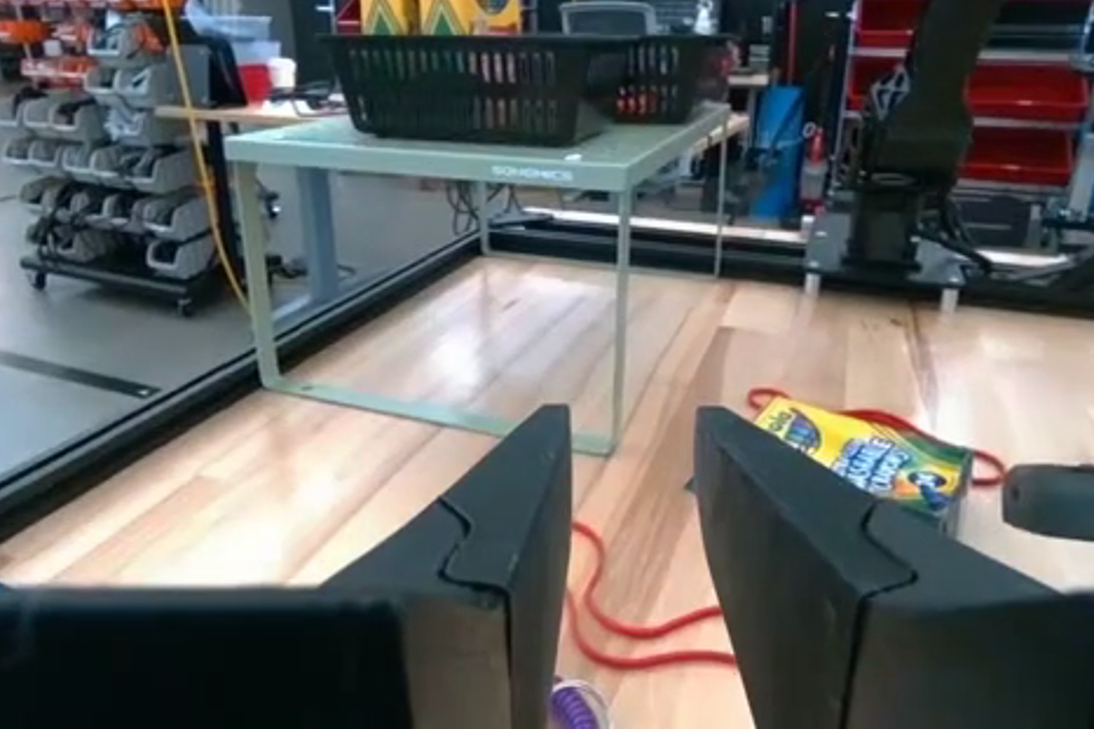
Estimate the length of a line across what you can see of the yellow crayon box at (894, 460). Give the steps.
Actual size ≈ 10.4 cm
Edge pixels: (772, 401), (964, 494)
Size in the image = √((964 − 772)² + (494 − 401)²) = 213 px
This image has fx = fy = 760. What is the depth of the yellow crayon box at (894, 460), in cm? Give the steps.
Depth = focal length × actual size ÷ size in the image = 760 × 10.4 ÷ 213 = 37.1 cm
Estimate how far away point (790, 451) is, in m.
0.088
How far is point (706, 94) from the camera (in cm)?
52.2
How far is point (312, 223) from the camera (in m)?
2.770
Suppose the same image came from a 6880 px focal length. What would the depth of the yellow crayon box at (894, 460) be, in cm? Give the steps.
Depth = focal length × actual size ÷ size in the image = 6880 × 10.4 ÷ 213 = 335.9 cm
